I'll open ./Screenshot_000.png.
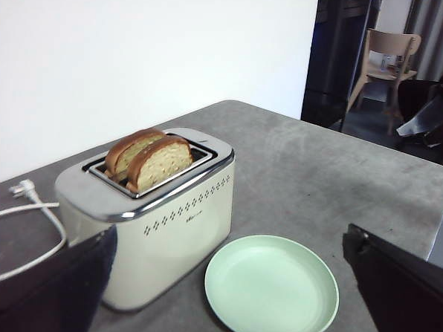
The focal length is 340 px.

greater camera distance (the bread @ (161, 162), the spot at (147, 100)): The spot at (147, 100).
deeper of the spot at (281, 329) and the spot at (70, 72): The spot at (70, 72).
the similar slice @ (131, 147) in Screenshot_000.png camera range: 45.7cm.
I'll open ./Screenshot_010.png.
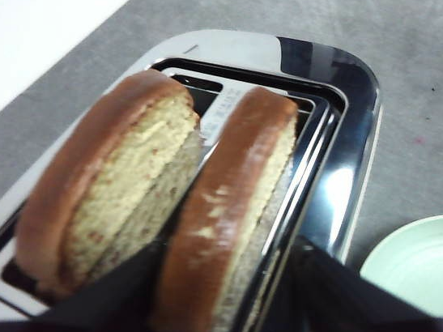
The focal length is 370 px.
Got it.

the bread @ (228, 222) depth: 10.3cm.
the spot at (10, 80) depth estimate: 56.1cm.
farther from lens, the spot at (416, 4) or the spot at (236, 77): The spot at (416, 4).
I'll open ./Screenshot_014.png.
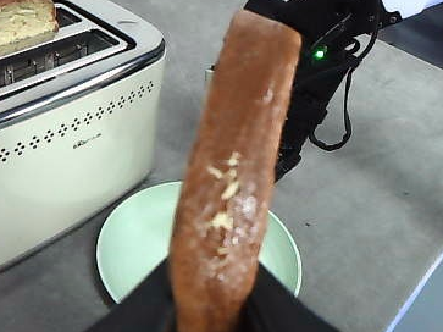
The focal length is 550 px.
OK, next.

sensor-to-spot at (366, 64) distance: 95.5cm.
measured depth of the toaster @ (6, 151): 41.7cm.
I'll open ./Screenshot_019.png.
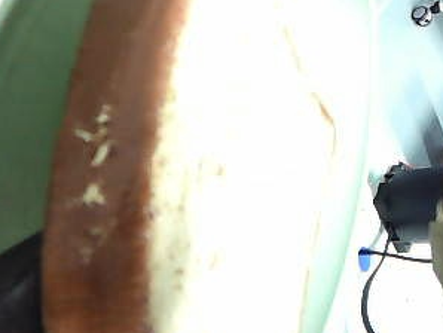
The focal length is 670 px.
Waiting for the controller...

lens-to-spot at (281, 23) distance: 14.2cm.
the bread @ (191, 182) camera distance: 11.1cm.
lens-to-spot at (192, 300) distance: 11.3cm.
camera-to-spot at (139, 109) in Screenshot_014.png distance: 52.8cm.
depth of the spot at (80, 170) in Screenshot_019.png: 9.4cm.
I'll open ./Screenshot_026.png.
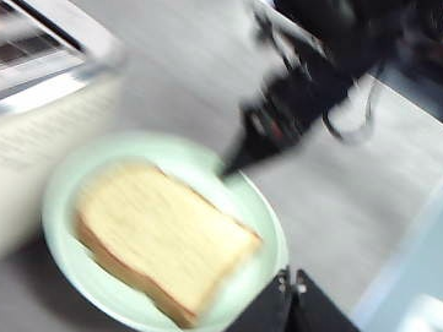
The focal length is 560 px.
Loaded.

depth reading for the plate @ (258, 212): 58.5cm.
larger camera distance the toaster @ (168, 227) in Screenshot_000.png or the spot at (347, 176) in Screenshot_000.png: The spot at (347, 176) in Screenshot_000.png.
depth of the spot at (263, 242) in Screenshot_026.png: 56.8cm.
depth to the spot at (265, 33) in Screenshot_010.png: 58.1cm.
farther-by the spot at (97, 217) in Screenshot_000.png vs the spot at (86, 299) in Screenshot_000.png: 28.5cm.
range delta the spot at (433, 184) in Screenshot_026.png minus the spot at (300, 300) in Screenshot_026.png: 70.4cm.
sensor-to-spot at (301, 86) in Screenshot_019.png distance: 15.1cm.
